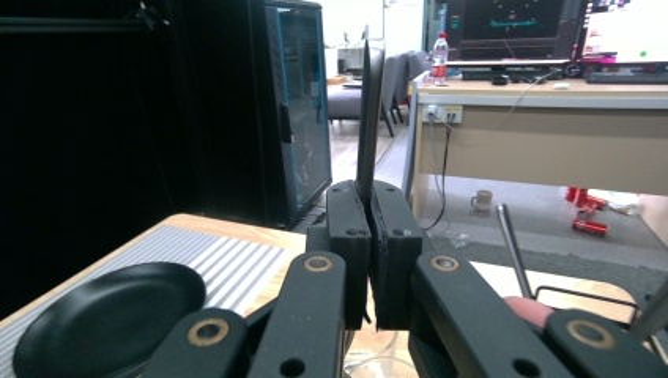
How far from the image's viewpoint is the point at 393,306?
0.082 m

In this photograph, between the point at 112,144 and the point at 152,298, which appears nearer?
the point at 152,298

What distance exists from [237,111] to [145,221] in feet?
1.996

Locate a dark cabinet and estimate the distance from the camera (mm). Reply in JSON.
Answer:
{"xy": [295, 101], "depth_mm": 1726}

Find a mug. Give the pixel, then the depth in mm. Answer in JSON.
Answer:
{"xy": [481, 202], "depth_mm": 1988}

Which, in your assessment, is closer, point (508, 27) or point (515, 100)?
point (515, 100)

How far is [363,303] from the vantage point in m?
0.083

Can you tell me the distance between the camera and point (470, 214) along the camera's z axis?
6.361 feet

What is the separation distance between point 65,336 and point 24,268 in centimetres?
85.4

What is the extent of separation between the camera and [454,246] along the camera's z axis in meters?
1.664

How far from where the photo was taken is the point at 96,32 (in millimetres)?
1157

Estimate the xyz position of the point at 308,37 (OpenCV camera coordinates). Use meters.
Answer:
(-0.125, -0.795, 1.772)

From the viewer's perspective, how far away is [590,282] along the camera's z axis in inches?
18.66

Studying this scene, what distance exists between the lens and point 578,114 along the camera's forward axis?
53.06 inches

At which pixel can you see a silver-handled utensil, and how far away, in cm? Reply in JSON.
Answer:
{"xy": [509, 237], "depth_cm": 28.2}

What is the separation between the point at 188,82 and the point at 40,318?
4.028 ft

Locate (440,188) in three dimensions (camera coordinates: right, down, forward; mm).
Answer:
(715, -11, 2256)

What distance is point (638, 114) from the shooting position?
128.0 centimetres

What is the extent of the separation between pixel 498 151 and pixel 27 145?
1.723 m

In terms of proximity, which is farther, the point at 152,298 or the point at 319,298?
the point at 152,298
